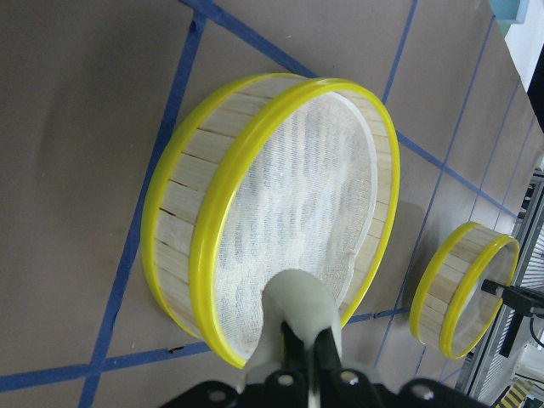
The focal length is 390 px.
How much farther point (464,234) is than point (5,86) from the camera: 43 centimetres.
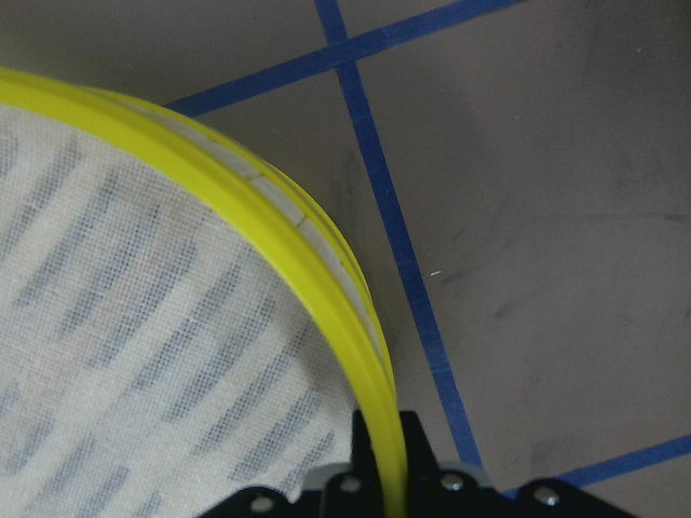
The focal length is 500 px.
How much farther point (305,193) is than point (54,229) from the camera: 9 centimetres.
